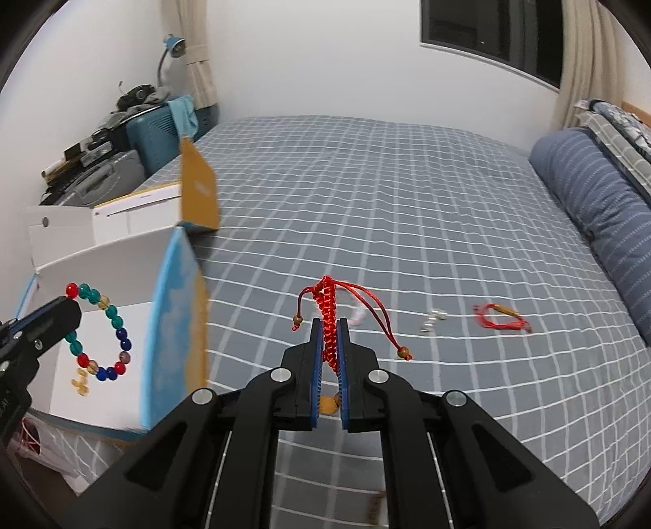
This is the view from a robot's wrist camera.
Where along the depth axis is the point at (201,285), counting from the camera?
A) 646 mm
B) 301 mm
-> B)
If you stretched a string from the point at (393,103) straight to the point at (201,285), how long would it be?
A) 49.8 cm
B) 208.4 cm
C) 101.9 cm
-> C)
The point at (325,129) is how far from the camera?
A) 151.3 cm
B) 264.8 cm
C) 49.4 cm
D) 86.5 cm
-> D)
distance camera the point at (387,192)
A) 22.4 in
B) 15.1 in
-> A)
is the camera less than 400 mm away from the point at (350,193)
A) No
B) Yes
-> A)
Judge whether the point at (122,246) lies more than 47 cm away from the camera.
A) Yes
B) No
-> B)
